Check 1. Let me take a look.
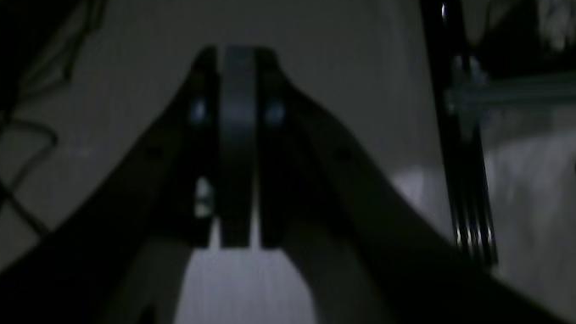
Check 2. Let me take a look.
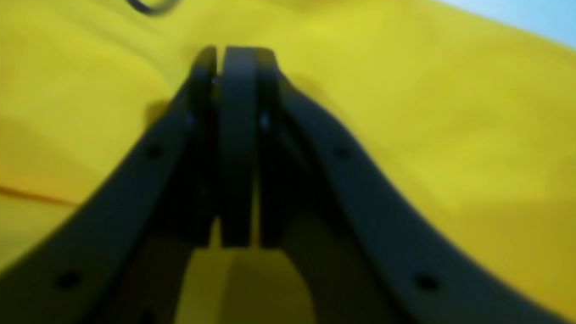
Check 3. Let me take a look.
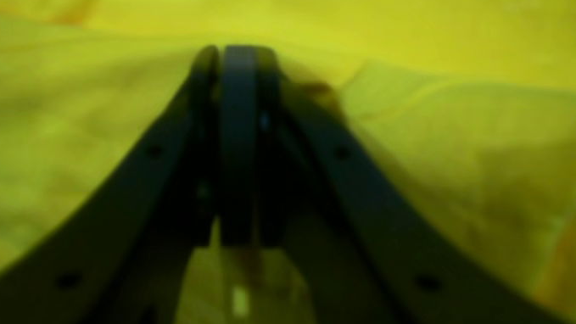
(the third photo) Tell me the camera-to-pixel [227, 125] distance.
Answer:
Around 91 mm.
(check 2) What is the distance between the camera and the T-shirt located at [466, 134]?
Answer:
Roughly 147 mm from the viewpoint.
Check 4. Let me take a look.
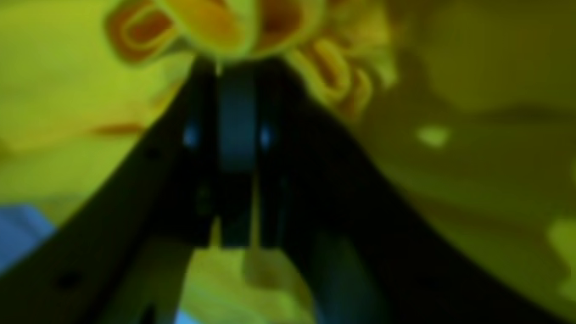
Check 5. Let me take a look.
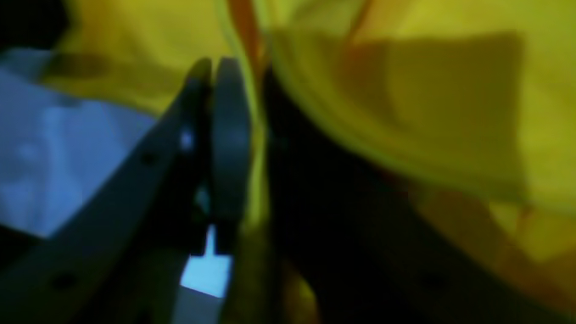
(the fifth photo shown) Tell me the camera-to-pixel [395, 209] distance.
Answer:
Roughly 74 mm.
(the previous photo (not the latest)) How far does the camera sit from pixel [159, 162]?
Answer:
79 mm or so.
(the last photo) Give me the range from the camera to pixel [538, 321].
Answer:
Looks like 57 mm.
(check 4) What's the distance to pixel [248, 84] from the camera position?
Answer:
95 mm from the camera.
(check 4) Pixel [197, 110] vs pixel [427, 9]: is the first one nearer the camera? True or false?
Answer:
true
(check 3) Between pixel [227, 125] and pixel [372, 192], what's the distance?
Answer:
The distance is about 32 mm.
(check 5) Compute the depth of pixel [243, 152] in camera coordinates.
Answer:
92 mm, roughly.
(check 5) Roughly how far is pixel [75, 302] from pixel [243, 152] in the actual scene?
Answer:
roughly 45 mm
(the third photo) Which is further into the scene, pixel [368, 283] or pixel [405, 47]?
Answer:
Pixel [405, 47] is further away.
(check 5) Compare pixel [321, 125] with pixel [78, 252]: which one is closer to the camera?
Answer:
That's pixel [78, 252].
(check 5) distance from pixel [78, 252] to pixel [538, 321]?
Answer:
57 mm
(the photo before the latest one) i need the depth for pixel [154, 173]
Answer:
The depth is 76 mm.
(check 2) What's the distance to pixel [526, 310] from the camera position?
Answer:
About 58 mm.
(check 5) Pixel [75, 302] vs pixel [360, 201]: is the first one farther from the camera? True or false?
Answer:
false
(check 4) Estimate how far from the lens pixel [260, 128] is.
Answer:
Approximately 93 mm.
